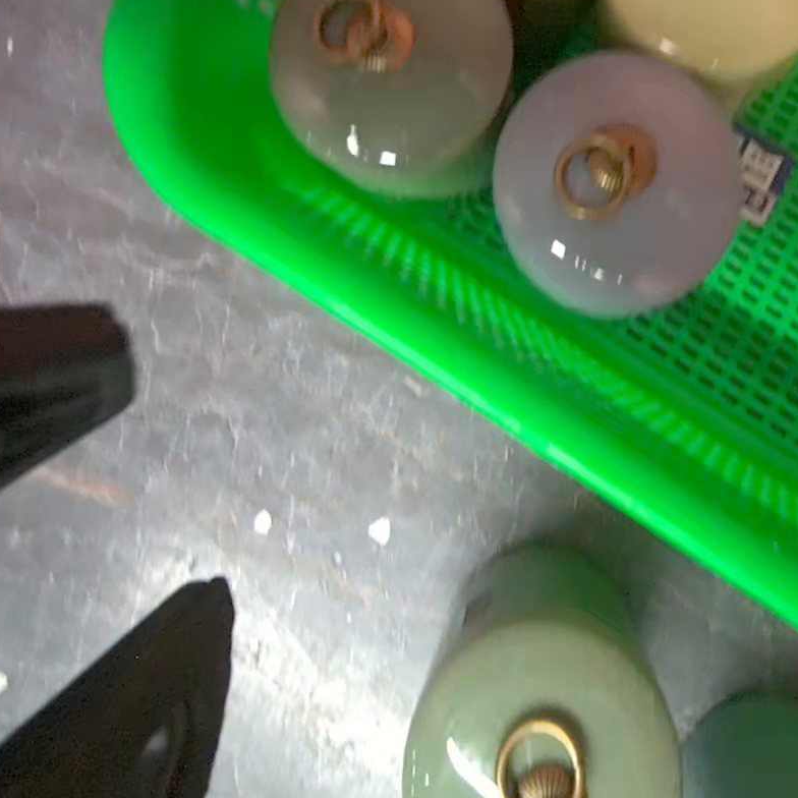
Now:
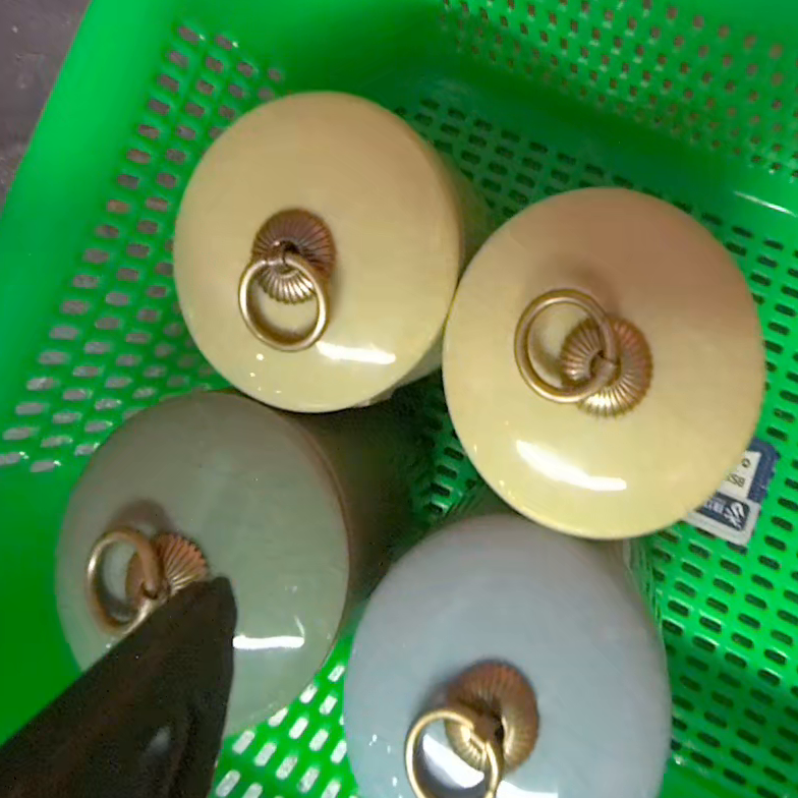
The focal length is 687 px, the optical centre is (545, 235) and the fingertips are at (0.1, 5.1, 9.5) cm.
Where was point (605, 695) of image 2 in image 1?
[698, 172]
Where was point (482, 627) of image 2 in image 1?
[621, 103]
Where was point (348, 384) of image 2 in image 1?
out of view
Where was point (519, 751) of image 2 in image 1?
[638, 183]
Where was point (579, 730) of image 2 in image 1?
[684, 175]
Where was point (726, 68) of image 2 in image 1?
out of view
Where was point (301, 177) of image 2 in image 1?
out of view
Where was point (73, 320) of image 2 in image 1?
out of view
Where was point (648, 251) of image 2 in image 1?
out of view
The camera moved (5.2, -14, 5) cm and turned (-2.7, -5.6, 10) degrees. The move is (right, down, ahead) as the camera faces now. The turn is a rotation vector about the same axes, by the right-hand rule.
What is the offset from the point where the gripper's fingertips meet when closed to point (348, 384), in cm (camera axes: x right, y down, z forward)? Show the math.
In image 1: out of view, so can't triangulate
Estimated depth ~ 17.9 cm
Right of the camera ~ -5.1 cm
Down from the camera ~ 3.6 cm
Offset = (right, down, depth) - fingertips = (-5.1, 3.6, 17.9) - (0.1, 5.1, 9.5) = (-5.2, -1.5, 8.4) cm
Between the fingers? no
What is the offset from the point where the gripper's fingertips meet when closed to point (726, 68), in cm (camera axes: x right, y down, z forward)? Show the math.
In image 1: out of view, so can't triangulate
Estimated depth ~ 19.9 cm
Right of the camera ~ 5.2 cm
Down from the camera ~ -4.5 cm
Offset = (right, down, depth) - fingertips = (5.2, -4.5, 19.9) - (0.1, 5.1, 9.5) = (5.1, -9.6, 10.4) cm
Between the fingers? no
